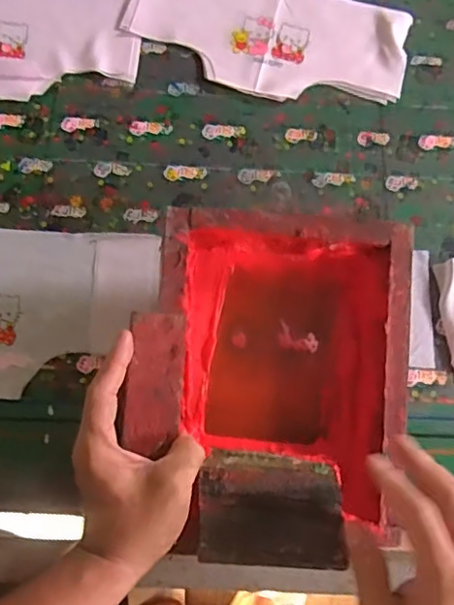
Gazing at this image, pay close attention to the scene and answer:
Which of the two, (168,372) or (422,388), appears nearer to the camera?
(168,372)

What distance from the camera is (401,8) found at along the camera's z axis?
697mm

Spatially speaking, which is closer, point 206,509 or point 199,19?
point 206,509

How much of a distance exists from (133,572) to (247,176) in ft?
1.275

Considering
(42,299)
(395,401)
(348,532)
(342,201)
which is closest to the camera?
(348,532)

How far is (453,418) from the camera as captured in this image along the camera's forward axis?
0.554 meters

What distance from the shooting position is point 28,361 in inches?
20.87

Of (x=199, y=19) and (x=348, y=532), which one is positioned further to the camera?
(x=199, y=19)

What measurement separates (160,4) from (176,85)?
0.348ft

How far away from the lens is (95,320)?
0.549 m

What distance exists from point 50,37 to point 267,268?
0.368 meters

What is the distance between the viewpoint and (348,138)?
637 mm

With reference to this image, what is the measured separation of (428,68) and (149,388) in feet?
1.620

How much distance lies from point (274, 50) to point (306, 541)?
19.92 inches

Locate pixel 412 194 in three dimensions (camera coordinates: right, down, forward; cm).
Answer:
(19.1, -11.2, 62.2)

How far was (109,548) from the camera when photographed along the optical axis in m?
0.400

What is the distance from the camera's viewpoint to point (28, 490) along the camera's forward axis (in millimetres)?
519

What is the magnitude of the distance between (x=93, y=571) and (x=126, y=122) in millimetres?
436

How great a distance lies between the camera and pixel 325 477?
49.1 centimetres

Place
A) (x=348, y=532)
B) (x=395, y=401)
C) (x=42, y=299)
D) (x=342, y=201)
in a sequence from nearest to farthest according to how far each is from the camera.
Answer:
(x=348, y=532) < (x=395, y=401) < (x=42, y=299) < (x=342, y=201)

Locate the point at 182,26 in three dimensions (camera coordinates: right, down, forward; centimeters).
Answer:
(-5.0, -31.0, 65.6)

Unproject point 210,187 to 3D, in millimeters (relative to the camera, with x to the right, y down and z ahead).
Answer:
(-18, -118, 602)

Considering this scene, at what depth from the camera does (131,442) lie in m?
0.434
